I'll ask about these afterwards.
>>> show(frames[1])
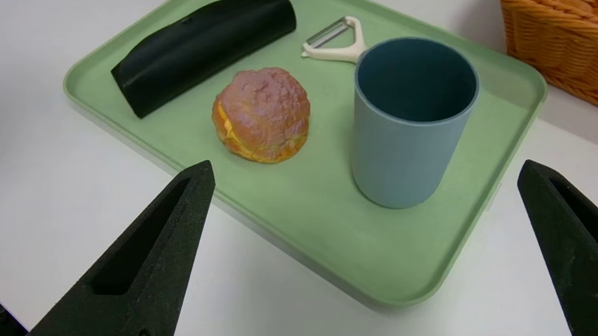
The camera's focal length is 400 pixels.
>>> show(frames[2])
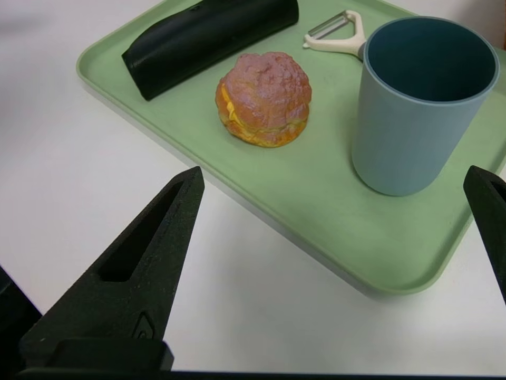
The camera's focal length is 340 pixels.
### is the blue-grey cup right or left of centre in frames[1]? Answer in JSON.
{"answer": "right"}

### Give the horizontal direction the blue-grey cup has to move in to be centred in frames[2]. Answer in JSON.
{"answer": "left"}

